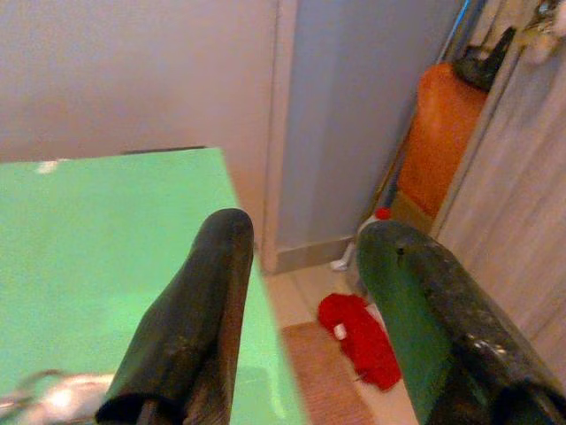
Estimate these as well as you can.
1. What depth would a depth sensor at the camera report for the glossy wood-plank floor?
I can't tell, because I don't see any glossy wood-plank floor.
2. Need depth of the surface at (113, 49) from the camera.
~620 mm
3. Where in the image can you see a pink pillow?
This photo doesn't show any pink pillow.
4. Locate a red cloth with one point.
(358, 336)
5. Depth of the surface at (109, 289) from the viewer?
~308 mm
